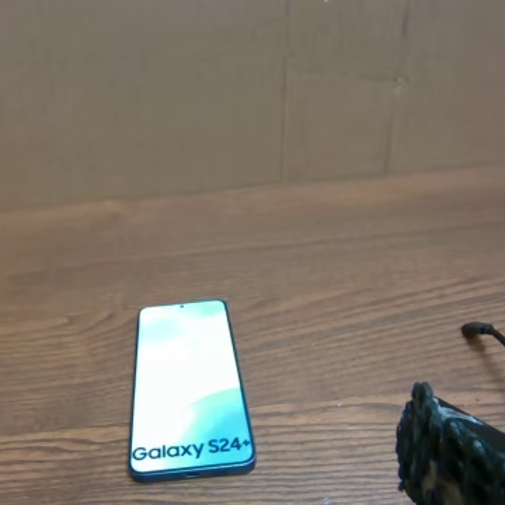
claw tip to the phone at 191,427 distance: 7.9 inches.
